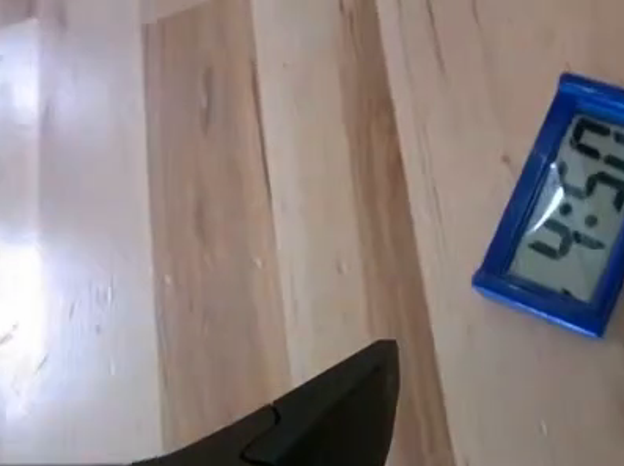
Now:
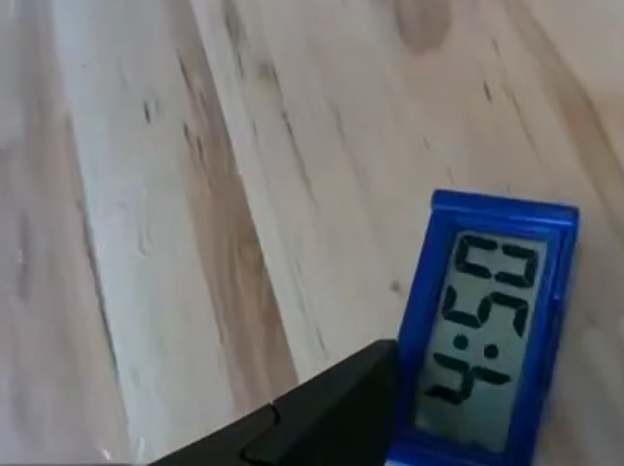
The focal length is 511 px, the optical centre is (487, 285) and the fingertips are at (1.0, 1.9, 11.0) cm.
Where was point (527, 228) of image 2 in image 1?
out of view
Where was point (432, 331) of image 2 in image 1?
[539, 198]
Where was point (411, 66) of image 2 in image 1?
out of view
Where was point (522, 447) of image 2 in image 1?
[605, 302]
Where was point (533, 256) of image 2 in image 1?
out of view
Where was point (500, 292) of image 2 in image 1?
[606, 173]
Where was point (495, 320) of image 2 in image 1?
[598, 196]
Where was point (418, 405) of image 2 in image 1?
[520, 255]
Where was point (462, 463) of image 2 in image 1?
[552, 304]
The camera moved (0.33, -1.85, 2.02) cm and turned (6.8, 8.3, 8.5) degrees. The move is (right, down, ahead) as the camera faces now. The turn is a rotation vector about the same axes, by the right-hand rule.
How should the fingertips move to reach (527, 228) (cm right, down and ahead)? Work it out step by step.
Match in image 1: out of view, so can't triangulate
Depth by eye ≈ 11.7 cm
Right of the camera = (x - centre x) × depth / focal length = (527 - 487) × 11.7 / 511 = 0.9 cm
Down from the camera = (y - centre y) × depth / focal length = (228 - 285) × 11.7 / 511 = -1.3 cm
Offset = (right, down, depth) - fingertips = (0.9, -1.3, 11.7) - (1.0, 1.9, 11.0) = (-0.1, -3.2, 0.7) cm
Between the fingers? no
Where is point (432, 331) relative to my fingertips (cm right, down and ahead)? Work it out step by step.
Match in image 1: (539, 198)
Lens distortion: small
With the camera's turn undone = (539, 198) rotated by (-6.8, -8.3, -8.5) degrees = (456, 258)
Disparity in y = 258 - 331 = -73 px
Pixels from centre = 258 - 285 = -27 px
Depth = (focal length × move down - pixels from centre × move ahead) / disparity = (511 × (-1.85) - (-27) × 2.02) / (-73) = (-945.35 - (-54.54)) / (-73) = -890.81 / (-73) = 12.2 cm
Right of the camera = (x - centre x) × depth / focal length = (432 - 487) × 12.2 / 511 = -1.3 cm
Down from the camera = (y - centre y) × depth / focal length = (331 - 285) × 12.2 / 511 = 1.1 cm
Offset = (right, down, depth) - fingertips = (-1.3, 1.1, 12.2) - (1.0, 1.9, 11.0) = (-2.3, -0.8, 1.2) cm
Between the fingers? maybe
